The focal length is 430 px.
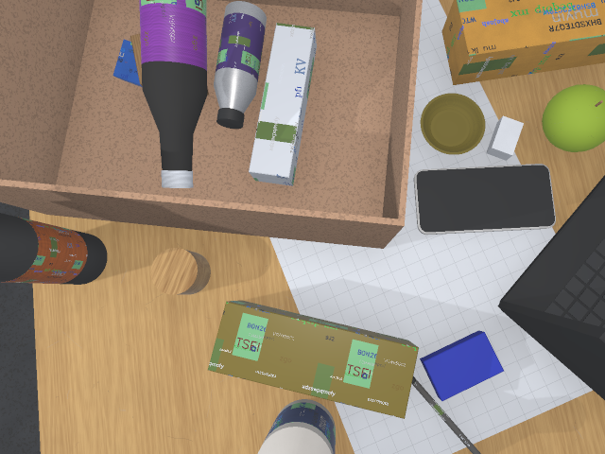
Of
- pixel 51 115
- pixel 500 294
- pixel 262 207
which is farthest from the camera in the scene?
pixel 51 115

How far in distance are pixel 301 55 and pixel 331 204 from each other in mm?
174

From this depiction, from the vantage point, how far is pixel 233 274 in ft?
1.66

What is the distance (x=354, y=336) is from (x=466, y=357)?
13.2cm

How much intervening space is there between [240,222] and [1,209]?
115.6cm

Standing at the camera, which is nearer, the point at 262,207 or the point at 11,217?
the point at 262,207

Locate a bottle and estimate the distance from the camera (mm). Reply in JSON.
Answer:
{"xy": [174, 78], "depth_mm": 406}

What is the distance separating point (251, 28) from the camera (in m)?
0.50

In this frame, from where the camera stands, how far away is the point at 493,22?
451 mm

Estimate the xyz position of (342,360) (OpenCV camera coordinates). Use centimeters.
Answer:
(3.9, 12.9, 41.1)

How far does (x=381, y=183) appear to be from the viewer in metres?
0.50

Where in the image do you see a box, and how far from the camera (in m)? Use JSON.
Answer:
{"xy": [284, 105], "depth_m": 0.485}

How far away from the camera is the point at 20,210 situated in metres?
1.26

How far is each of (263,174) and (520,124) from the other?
0.30 m

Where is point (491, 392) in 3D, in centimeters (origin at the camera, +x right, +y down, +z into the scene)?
(20.8, 18.2, 45.7)

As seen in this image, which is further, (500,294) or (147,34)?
(500,294)

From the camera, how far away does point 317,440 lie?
14.64 inches

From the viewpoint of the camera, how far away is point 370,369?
1.336 ft

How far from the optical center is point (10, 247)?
381 mm
